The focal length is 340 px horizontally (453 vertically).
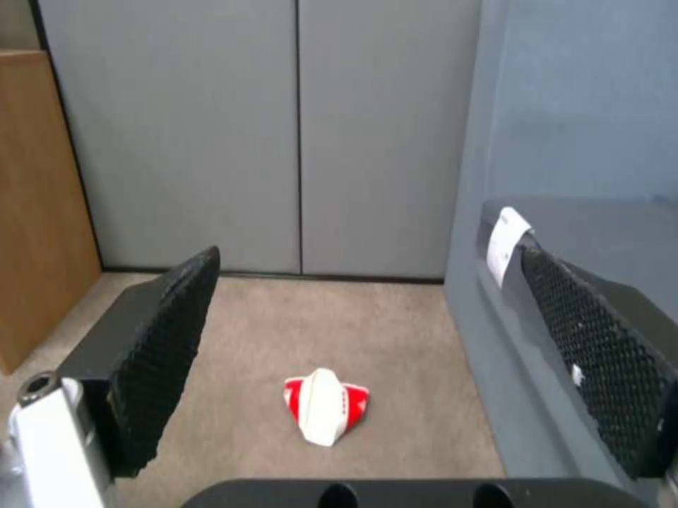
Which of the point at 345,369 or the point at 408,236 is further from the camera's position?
the point at 408,236

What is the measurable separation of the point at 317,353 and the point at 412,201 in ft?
1.302

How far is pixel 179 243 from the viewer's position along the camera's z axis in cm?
97.6

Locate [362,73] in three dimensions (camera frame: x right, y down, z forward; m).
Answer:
(0.055, -0.317, 0.806)

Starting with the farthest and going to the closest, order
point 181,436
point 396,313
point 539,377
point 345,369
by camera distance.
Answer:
1. point 396,313
2. point 345,369
3. point 181,436
4. point 539,377

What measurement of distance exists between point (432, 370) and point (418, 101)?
47.4 centimetres

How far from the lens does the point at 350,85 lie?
0.817 metres

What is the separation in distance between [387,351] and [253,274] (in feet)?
1.435

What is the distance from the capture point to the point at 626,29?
60.5cm

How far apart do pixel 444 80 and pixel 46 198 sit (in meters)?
0.946

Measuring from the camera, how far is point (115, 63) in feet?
2.590

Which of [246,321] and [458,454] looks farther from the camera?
[246,321]

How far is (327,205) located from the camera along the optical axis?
0.937 metres

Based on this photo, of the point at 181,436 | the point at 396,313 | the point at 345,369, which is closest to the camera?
the point at 181,436

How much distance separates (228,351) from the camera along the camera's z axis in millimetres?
782

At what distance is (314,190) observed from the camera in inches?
36.25

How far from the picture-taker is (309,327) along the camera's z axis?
2.838 ft

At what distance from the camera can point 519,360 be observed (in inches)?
20.21

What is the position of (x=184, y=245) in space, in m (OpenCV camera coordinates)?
(-0.440, -0.017, 0.982)

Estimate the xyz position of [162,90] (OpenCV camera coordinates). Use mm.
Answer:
(-419, -291, 816)

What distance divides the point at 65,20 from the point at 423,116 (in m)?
0.823

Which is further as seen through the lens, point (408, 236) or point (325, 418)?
point (408, 236)

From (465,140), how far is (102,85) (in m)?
0.857
